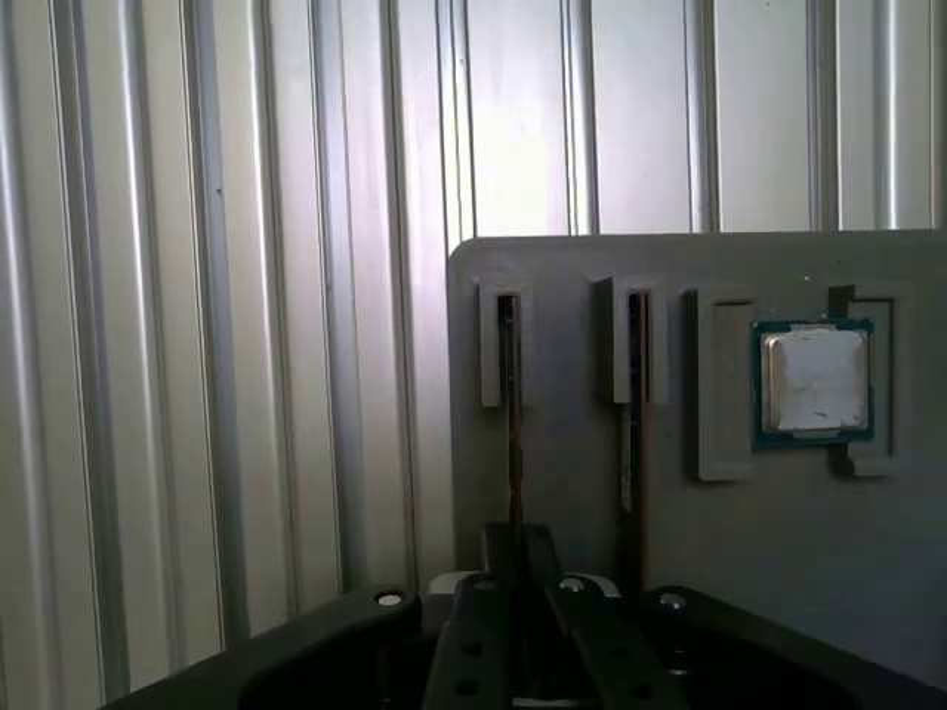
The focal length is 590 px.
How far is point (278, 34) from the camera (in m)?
0.180
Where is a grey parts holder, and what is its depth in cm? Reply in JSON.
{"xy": [820, 540], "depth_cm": 18.3}
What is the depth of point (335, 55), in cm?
18.0
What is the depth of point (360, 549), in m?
0.188
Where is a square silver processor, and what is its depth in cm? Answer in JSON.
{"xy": [814, 383], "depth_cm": 16.9}
